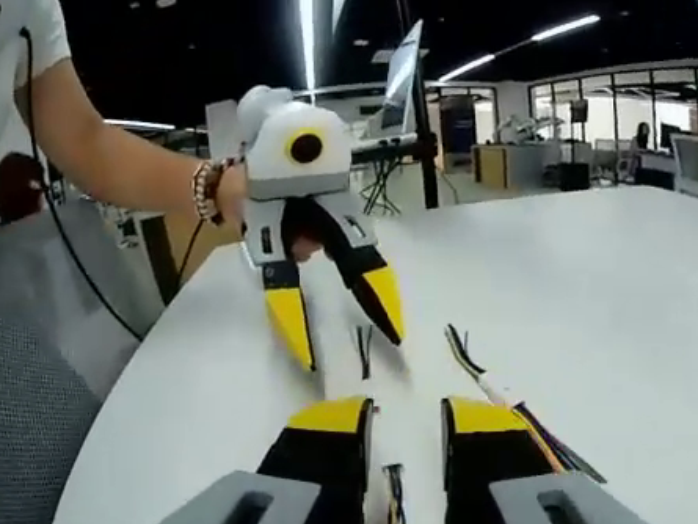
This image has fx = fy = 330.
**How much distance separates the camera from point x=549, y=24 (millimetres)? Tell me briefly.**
The depth of point x=549, y=24 is 3194 millimetres.

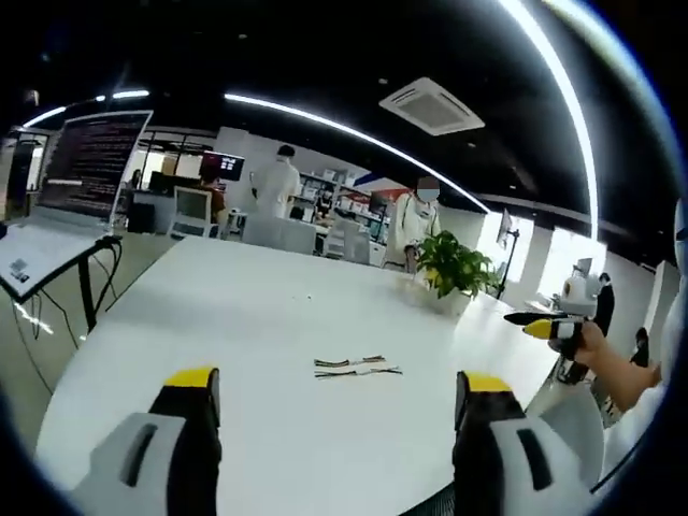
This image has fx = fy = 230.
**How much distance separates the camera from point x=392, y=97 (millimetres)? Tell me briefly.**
The depth of point x=392, y=97 is 2093 millimetres.

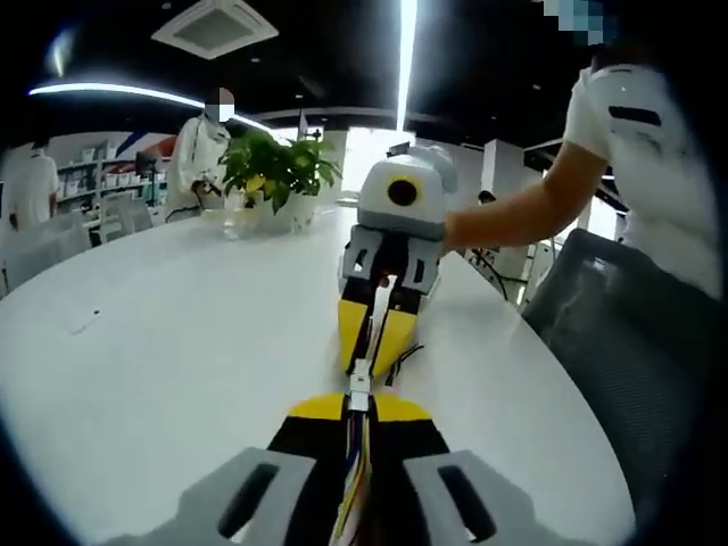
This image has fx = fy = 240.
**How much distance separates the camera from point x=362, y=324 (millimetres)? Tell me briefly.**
The depth of point x=362, y=324 is 164 millimetres.

